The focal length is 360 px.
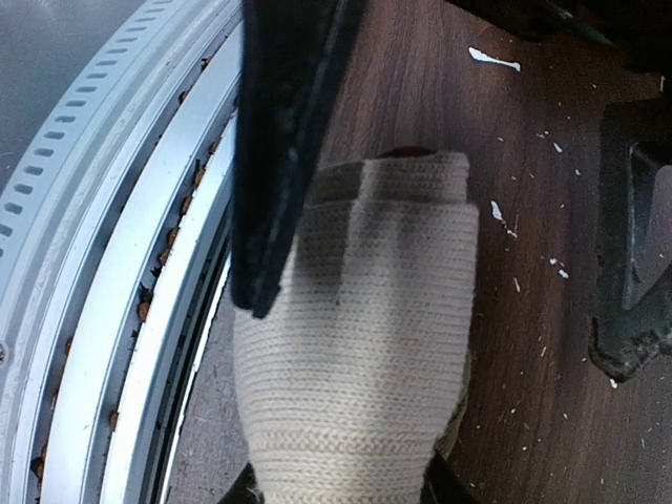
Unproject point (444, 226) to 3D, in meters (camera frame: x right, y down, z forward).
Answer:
(0.020, -0.004, 0.068)

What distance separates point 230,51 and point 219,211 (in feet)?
0.32

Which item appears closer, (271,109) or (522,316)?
(271,109)

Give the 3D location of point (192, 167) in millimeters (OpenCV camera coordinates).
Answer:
(-61, -33, 135)

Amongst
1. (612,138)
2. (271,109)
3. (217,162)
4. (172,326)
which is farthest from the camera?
(217,162)

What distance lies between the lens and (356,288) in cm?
6.5

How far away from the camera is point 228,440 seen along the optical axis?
0.323ft

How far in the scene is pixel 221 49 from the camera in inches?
6.38

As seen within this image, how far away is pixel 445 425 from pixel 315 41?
7.0cm

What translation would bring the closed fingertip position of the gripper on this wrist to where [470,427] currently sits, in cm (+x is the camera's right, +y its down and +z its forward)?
(4.1, 0.4, 1.0)

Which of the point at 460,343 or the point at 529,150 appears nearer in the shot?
the point at 460,343

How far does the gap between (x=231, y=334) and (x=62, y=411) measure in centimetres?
7.7

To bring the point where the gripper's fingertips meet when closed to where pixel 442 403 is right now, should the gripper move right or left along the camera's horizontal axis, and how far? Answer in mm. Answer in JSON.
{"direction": "right", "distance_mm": 18}

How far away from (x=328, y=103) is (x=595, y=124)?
19.9 cm

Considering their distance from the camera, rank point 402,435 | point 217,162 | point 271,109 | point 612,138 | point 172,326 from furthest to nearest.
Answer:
point 217,162 → point 172,326 → point 612,138 → point 402,435 → point 271,109

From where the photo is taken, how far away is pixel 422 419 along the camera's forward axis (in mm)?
60

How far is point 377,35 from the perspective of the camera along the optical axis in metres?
0.17

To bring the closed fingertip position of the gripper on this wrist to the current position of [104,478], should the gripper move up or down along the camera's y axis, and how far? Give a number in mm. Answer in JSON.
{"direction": "down", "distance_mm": 26}

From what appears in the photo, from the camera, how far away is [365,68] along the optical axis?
159 mm

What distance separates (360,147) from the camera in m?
0.14

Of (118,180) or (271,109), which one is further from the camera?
(118,180)

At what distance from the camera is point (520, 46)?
0.582 feet

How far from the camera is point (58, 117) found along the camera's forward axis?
0.471 feet

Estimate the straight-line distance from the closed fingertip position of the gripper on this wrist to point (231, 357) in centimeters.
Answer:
4.5

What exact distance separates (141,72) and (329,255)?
0.17 m

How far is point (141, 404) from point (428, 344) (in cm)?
9.9

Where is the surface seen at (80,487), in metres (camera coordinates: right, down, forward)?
(-0.095, 0.087, 0.085)
